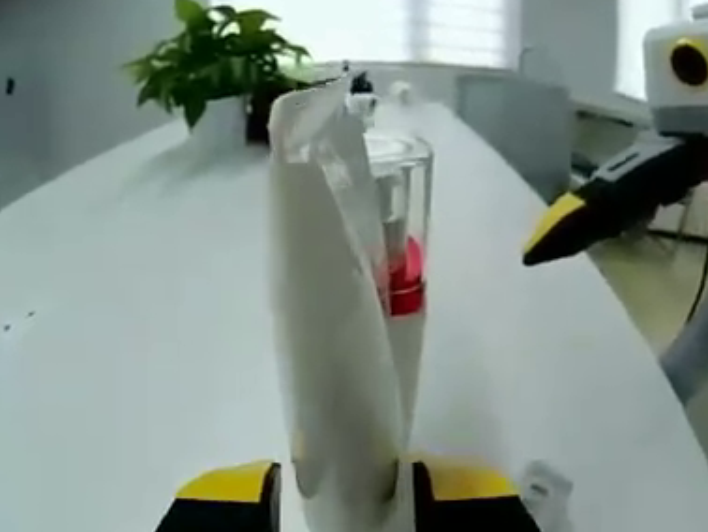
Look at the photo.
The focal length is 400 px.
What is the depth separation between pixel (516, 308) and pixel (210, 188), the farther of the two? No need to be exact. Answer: 0.3 m
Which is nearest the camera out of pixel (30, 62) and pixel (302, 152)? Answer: pixel (302, 152)
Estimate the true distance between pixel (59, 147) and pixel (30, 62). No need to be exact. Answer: 0.7 m
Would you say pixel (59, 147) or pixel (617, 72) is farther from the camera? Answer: pixel (59, 147)
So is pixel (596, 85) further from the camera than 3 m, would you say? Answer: no
